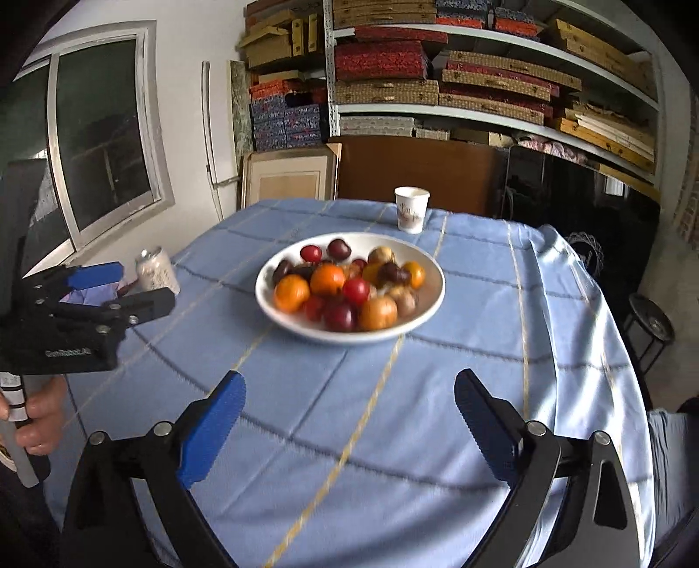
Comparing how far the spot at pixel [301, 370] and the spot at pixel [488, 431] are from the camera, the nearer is the spot at pixel [488, 431].
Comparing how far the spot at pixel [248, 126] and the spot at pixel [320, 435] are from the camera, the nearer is the spot at pixel [320, 435].
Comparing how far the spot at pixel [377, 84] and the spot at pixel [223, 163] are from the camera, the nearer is the spot at pixel [377, 84].
